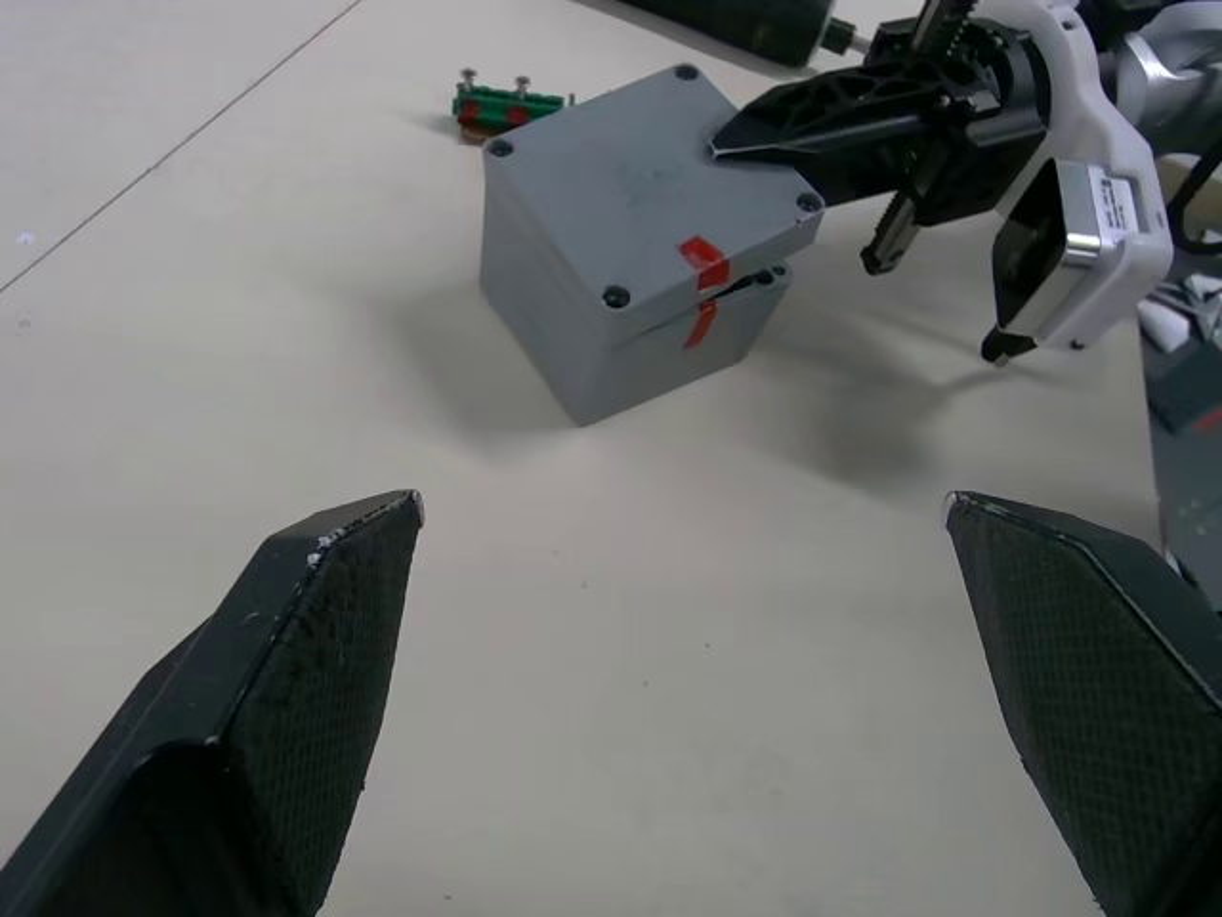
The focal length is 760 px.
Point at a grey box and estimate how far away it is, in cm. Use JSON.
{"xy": [617, 230], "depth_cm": 21.3}
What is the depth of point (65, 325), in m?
0.232
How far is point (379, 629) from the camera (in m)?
0.085
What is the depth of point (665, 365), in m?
0.244
